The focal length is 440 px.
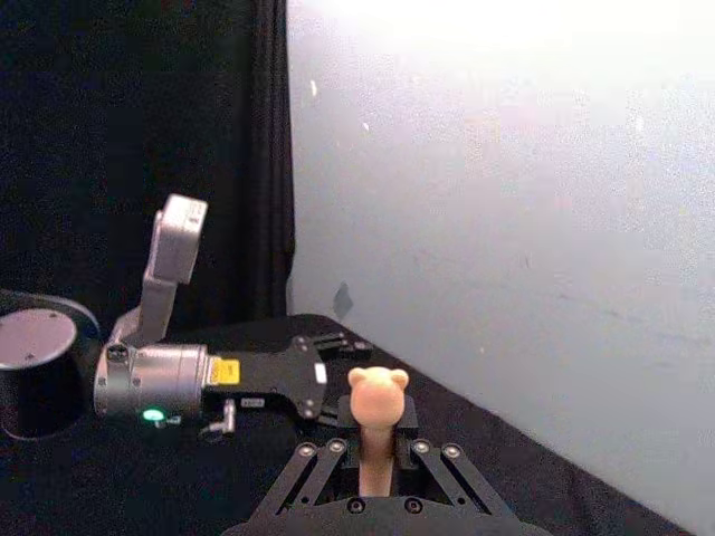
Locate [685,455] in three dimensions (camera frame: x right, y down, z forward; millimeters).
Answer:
(304, 172, 401)

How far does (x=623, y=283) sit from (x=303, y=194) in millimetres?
670

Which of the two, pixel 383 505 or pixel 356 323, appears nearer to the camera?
pixel 383 505

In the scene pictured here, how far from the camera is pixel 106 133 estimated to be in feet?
2.766

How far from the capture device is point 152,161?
35.13 inches

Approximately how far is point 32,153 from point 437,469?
94.3cm

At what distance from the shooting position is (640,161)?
410 mm

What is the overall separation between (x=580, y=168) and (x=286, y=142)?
66.5cm

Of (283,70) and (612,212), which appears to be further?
(283,70)

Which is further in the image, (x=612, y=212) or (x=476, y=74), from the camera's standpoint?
(x=476, y=74)

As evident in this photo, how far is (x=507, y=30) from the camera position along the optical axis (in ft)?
1.687

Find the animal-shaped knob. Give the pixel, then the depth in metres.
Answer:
(378, 391), 0.137 metres

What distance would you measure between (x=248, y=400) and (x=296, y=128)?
0.734 metres

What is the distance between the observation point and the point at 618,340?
1.449 feet

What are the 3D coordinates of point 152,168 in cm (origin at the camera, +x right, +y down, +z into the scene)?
(-41.4, -20.5, 89.5)

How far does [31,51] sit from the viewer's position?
76.2cm

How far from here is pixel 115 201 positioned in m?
0.877

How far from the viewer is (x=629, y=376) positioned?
1.429 ft
